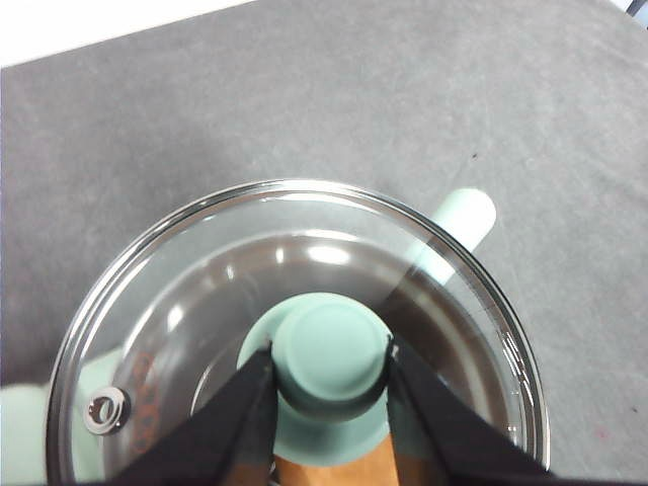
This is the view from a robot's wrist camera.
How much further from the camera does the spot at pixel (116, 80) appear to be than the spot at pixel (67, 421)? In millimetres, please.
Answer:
282 millimetres
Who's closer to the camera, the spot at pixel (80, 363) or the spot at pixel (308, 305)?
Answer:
The spot at pixel (308, 305)
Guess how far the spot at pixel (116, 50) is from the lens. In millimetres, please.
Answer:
440 millimetres
